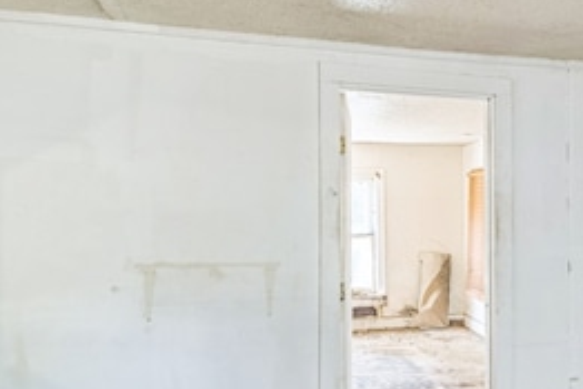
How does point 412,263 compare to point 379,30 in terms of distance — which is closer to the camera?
point 379,30

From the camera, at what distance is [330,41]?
304 cm

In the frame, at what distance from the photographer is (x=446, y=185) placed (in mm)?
7492

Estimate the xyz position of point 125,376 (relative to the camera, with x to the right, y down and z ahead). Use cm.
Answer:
(-68, 81, 293)

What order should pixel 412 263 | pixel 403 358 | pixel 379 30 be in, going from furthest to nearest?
pixel 412 263 > pixel 403 358 > pixel 379 30

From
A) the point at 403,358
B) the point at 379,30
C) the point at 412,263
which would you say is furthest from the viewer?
the point at 412,263

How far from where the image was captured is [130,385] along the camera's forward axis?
9.60 feet

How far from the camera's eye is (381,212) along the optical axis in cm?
749

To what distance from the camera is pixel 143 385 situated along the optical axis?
9.62 feet

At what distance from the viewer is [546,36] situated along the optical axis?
2727mm

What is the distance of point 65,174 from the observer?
9.63 ft

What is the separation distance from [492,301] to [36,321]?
2.14 metres

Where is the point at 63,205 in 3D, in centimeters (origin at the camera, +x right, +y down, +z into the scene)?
(-92, 5, 293)

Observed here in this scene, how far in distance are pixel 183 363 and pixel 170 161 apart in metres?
0.92

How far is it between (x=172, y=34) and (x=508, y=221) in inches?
75.0

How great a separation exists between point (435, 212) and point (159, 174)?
5.12 metres

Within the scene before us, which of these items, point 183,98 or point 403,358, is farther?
point 403,358

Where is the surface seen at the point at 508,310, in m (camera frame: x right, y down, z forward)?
(1.19, 0.64, 3.17)

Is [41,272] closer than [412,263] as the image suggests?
Yes

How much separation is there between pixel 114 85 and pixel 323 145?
94 cm

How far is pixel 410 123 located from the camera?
579cm

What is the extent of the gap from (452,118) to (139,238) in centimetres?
336

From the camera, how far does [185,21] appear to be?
2868 millimetres
